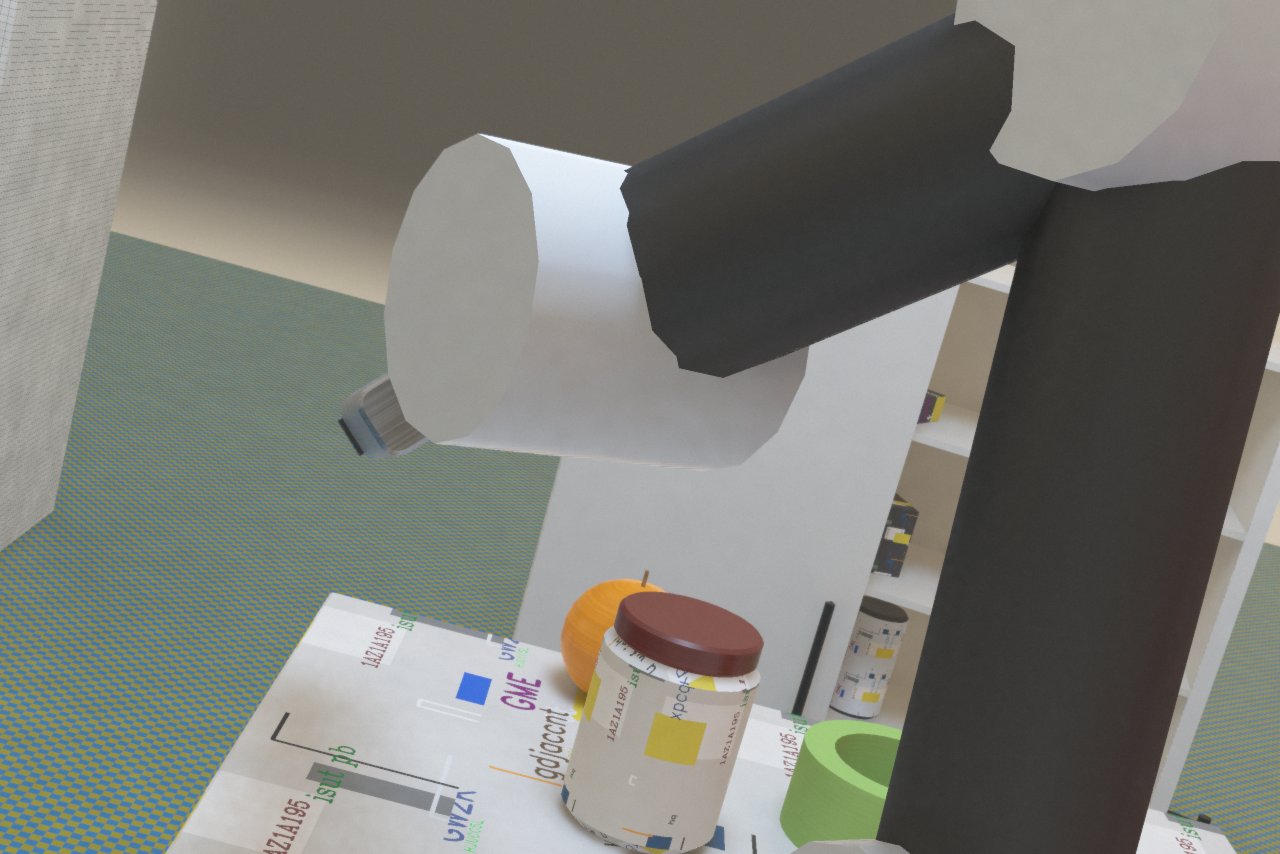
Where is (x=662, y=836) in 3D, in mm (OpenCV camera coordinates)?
(11, 201, 898)

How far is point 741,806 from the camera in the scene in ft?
3.250

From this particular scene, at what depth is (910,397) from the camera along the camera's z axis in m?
1.827

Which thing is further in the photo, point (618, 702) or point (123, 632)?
point (123, 632)

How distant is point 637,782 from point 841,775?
11.7cm

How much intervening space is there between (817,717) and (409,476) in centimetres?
193.1

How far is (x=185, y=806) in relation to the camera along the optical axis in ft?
7.007

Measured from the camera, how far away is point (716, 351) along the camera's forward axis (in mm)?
535

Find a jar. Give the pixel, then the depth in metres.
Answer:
[663,723], 0.883 metres

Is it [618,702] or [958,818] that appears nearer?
[958,818]

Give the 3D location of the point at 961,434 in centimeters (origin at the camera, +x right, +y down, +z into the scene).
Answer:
(33.6, 0.8, 191.1)

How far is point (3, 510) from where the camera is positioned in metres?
2.691

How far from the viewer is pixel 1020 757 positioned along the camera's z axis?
1.588ft

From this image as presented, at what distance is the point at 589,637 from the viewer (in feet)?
3.454

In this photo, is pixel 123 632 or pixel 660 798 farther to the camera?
pixel 123 632

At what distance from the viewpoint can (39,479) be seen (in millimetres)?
2831

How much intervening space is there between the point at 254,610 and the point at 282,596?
0.093 m

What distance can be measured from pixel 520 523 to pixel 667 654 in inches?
107.46
